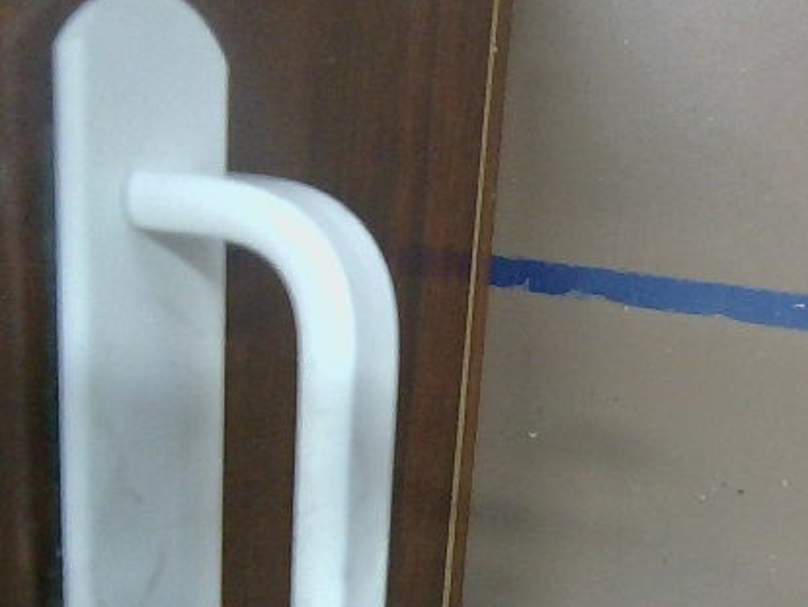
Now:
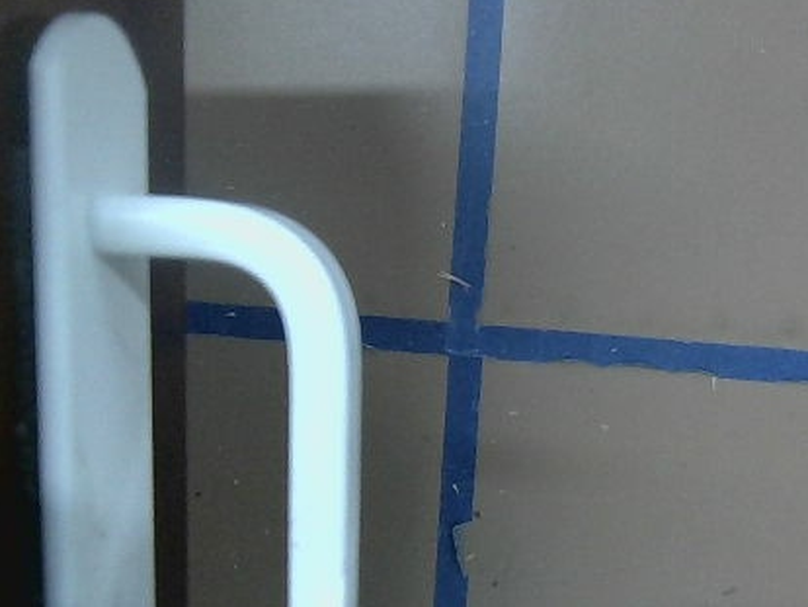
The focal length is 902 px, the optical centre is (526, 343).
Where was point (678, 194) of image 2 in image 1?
out of view
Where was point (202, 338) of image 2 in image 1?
[765, 330]
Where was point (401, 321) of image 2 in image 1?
out of view
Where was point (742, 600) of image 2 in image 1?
out of view
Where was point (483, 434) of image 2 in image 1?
out of view
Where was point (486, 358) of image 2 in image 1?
out of view
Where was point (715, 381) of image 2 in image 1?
out of view
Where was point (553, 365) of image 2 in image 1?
out of view
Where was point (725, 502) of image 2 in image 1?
out of view
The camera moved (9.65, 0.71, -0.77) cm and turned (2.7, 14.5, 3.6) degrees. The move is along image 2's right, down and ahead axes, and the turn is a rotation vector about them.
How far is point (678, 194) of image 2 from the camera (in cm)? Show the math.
In image 1: out of view, so can't triangulate
Estimated depth ≈ 25.1 cm
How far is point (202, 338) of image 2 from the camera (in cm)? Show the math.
In image 1: (765, 330)
Lens distortion: small
With the camera's turn undone = (765, 330) rotated by (-2.7, -14.5, -3.6) degrees = (532, 365)
Shift in x = 532 - 202 = 330 px
Pixels from centre = 532 - 526 = 6 px
Depth = (focal length · move right - pixels from centre · move ahead) / shift = (902 · 9.65 - 6 · (-0.77)) / 330 = (8704.3 - (-4.62)) / 330 = 8708.92 / 330 = 26.4 cm
